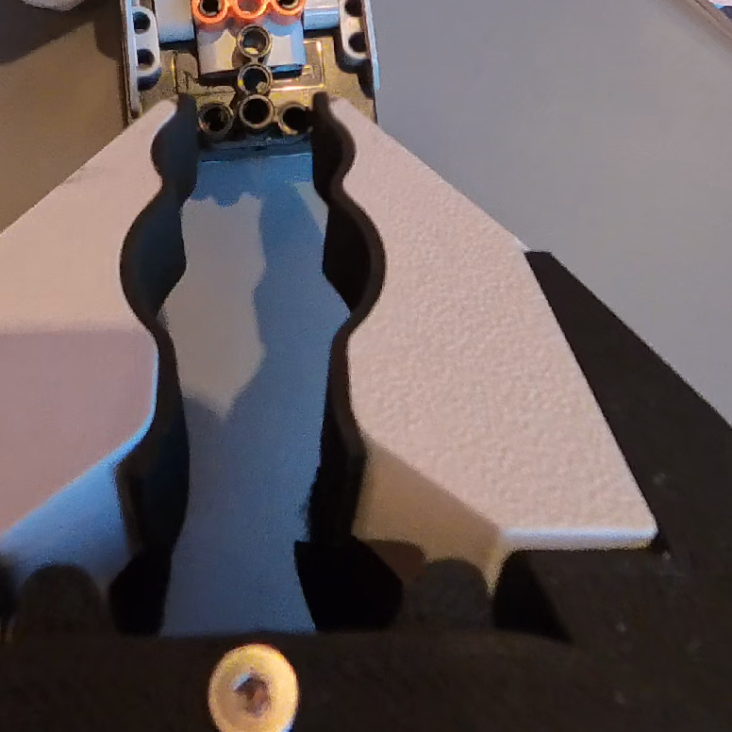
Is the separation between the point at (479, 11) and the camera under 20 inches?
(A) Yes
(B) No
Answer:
A
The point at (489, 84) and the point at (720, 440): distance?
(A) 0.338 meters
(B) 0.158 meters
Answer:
B
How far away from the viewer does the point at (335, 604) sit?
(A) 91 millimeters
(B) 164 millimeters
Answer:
B
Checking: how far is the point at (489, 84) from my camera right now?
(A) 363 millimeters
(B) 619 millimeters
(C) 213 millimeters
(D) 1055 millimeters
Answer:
C
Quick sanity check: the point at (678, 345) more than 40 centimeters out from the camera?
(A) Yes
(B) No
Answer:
B
